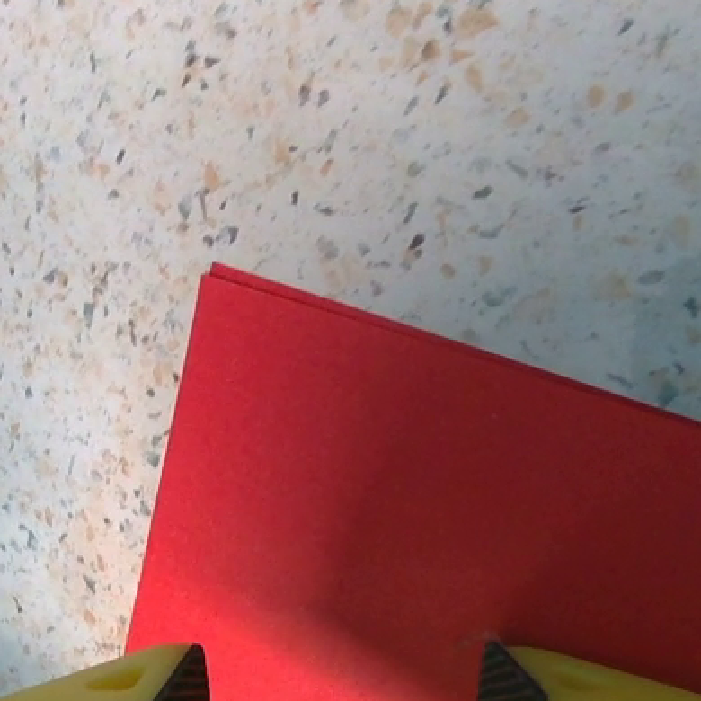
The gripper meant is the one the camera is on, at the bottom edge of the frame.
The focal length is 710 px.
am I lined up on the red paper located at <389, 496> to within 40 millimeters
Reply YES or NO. YES
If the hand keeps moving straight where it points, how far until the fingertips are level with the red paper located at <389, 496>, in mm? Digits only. 15
